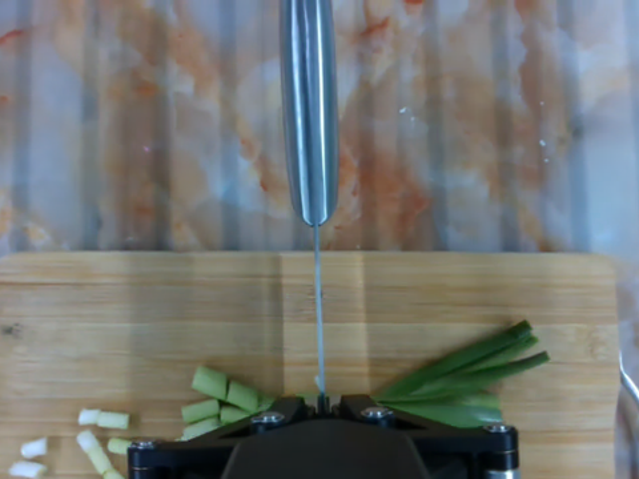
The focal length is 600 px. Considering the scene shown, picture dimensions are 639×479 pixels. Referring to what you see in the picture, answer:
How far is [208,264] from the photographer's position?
332mm

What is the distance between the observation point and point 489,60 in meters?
0.359

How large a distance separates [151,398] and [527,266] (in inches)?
8.50

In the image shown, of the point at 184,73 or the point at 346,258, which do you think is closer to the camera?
the point at 346,258

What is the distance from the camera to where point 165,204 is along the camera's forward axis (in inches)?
13.85

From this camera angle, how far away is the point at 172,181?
0.353 metres

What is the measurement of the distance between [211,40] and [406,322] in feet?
0.663

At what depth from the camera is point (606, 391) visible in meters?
0.321

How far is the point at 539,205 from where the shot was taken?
34.8cm

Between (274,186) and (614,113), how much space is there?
0.670 ft

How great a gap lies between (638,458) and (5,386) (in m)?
0.346

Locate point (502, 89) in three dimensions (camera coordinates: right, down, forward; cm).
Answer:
(10.8, -8.9, 35.7)

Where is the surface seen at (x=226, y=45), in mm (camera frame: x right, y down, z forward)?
(-55, -115, 362)

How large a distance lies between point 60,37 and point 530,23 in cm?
28.1

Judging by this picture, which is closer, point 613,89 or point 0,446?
point 0,446

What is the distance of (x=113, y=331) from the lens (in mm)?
327

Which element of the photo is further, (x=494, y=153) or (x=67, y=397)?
(x=494, y=153)

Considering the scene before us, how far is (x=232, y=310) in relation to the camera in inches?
12.93

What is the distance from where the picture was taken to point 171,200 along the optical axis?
35.2 centimetres

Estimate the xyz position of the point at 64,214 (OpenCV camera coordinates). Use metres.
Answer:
(-0.148, -0.014, 0.352)

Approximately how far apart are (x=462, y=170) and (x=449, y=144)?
18mm
